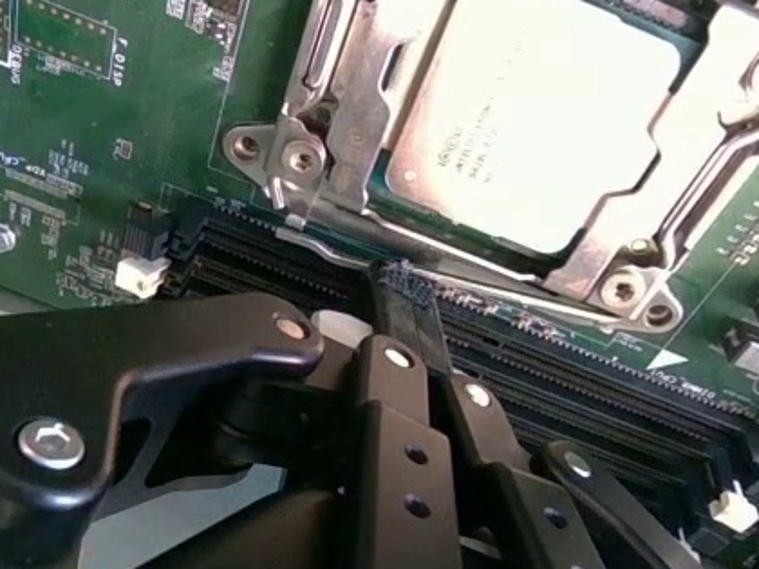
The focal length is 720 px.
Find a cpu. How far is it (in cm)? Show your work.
Position in the image: (546, 103)
Edges: (489, 234), (587, 3)
Apparent size = sqrt((587 - 489)**2 + (234 - 3)**2) = 251 px
Real size ~ 4.3 cm
Depth = focal length * real size / apparent size = 720 * 4.3 / 251 = 12.3 cm
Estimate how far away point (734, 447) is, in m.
0.164
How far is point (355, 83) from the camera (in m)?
0.129
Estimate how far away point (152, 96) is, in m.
0.145
